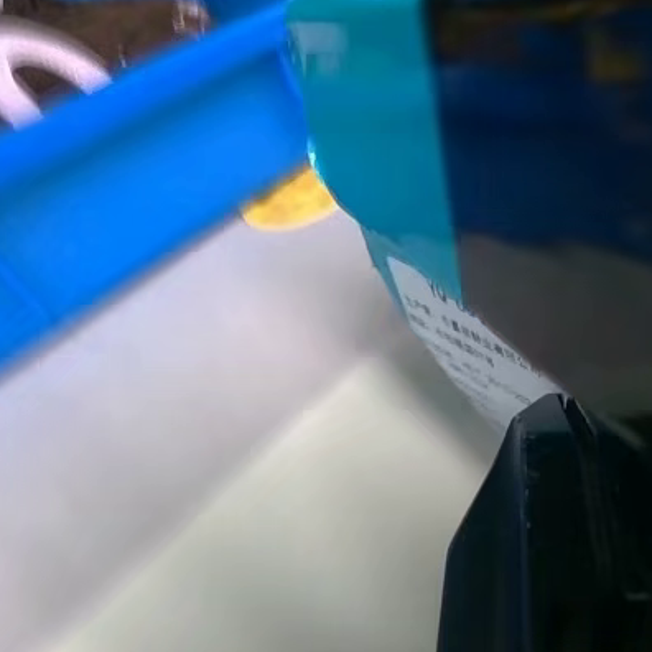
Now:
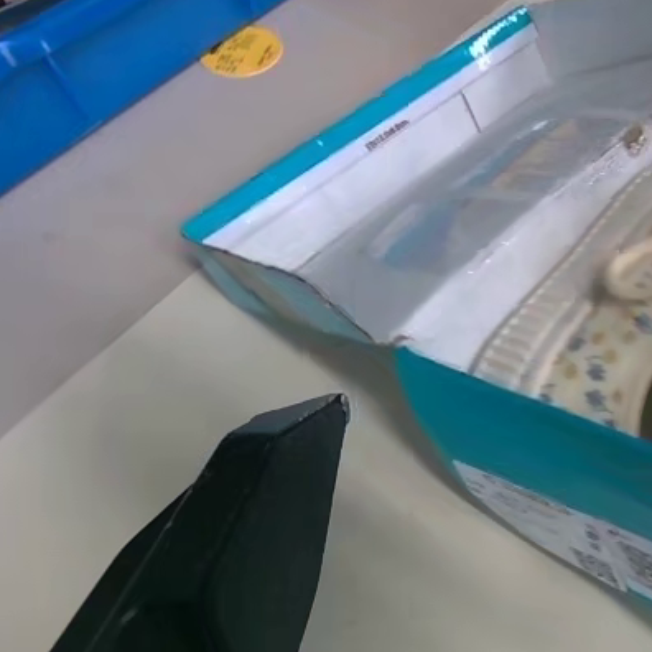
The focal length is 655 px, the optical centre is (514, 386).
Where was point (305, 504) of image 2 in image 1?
on the gripper
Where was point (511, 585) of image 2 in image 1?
out of view
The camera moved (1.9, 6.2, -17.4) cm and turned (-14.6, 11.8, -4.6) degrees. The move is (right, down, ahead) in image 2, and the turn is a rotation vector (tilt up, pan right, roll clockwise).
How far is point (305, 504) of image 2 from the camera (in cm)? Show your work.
Match in image 1: it moves with the camera, so can't triangulate
Estimated depth ≈ 8.3 cm
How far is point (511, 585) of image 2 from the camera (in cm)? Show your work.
Match in image 1: out of view, so can't triangulate
Estimated depth ≈ 21.6 cm
